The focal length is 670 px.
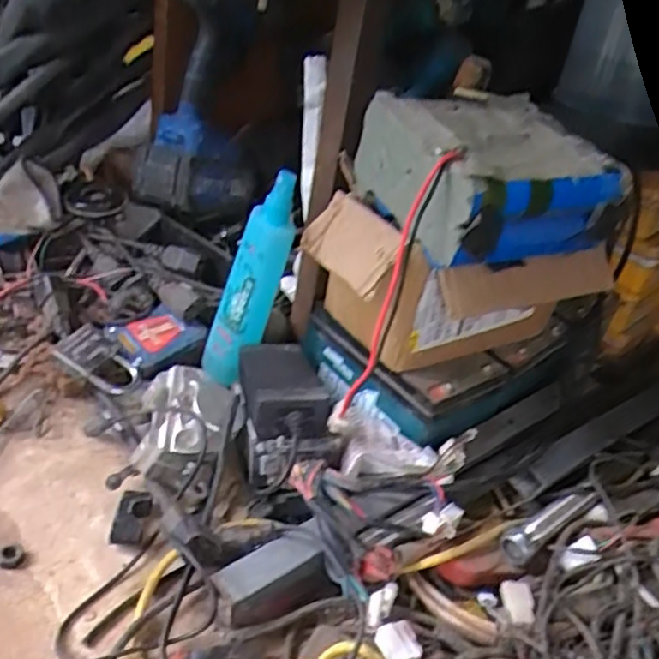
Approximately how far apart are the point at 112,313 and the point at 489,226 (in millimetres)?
371

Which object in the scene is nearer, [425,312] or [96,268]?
[425,312]

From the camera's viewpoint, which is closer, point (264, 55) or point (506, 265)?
point (506, 265)

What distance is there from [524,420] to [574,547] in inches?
4.76

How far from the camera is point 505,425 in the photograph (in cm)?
56.8

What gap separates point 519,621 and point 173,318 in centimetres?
38.7

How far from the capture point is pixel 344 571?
426 mm

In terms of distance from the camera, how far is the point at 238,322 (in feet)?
1.890

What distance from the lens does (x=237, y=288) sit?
1.845 ft

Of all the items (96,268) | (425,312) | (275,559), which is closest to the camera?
(275,559)

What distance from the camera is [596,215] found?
0.459 meters

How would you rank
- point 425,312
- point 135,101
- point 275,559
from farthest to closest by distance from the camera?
point 135,101 → point 425,312 → point 275,559

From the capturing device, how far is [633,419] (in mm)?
612

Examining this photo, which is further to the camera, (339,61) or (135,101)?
(135,101)

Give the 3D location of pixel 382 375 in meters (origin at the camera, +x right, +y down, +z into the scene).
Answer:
(0.042, 0.036, 0.522)

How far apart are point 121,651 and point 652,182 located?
0.608 metres

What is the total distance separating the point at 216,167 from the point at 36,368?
0.832ft

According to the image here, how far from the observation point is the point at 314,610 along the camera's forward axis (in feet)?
1.443

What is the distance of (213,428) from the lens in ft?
1.606

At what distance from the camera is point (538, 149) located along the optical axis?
0.446m

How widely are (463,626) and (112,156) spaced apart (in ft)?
1.984

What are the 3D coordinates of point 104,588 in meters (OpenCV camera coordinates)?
(-0.146, 0.168, 0.434)

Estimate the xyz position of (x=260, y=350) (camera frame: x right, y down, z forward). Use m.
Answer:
(-0.058, 0.018, 0.569)
